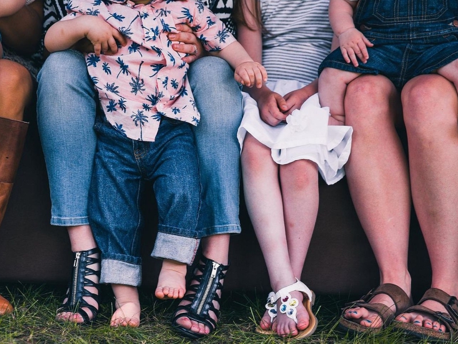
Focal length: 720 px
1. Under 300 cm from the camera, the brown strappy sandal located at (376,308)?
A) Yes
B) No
A
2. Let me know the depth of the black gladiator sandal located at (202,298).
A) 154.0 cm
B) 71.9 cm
A
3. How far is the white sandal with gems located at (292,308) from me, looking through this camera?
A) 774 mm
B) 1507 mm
B
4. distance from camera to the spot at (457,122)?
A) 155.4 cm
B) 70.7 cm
A
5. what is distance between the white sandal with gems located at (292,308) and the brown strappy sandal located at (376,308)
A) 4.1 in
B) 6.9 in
B
